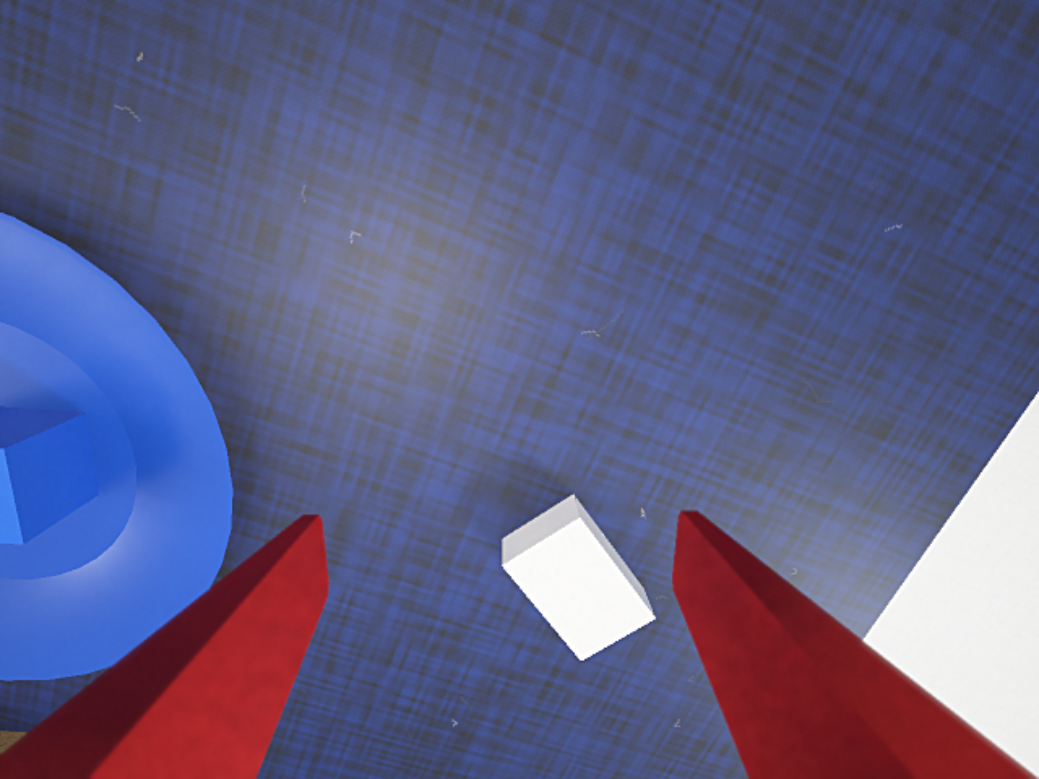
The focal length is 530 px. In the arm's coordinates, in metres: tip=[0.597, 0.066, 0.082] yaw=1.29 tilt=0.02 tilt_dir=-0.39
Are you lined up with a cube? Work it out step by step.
Cube: at (43, 469)
Going straight down, the gripper lands at: (502, 380)
Error right in the image ≈ -0.167 m
Error up in the image ≈ -0.025 m
Image right, in the arm's axes = (cos(yaw), sin(yaw)) = (cos(1.29), sin(1.29)) = (0.277, 0.961)
Image up, in the arm's axes = (-sin(yaw), cos(yaw)) = (-0.961, 0.277)
Move = error right × image right + error up × image up = -0.167 × (0.277, 0.961) + (-0.025) × (-0.961, 0.277) = (-0.022, -0.167) m
Goal = tip + move = (0.597, 0.066) + (-0.022, -0.167) = (0.575, -0.101) m
Length of the move = √((-0.022)² + (-0.167)²) = 0.168 m
Lined up (within 0.02 m)? 0.168 ≥ 0.02, so no
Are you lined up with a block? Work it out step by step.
Block: at (575, 578)
Going straight down, the gripper lands at: (502, 380)
Error right in the image ≈ 0.031 m
Error up in the image ≈ -0.081 m
Image right, in the arm's axes = (cos(yaw), sin(yaw)) = (cos(1.29), sin(1.29)) = (0.277, 0.961)
Image up, in the arm's axes = (-sin(yaw), cos(yaw)) = (-0.961, 0.277)
Move = error right × image right + error up × image up = 0.031 × (0.277, 0.961) + (-0.081) × (-0.961, 0.277) = (0.086, 0.007) m
Goal = tip + move = (0.597, 0.066) + (0.086, 0.007) = (0.683, 0.073) m
Length of the move = √(0.086² + 0.007²) = 0.086 m
Lined up (within 0.02 m)? 0.086 ≥ 0.02, so no
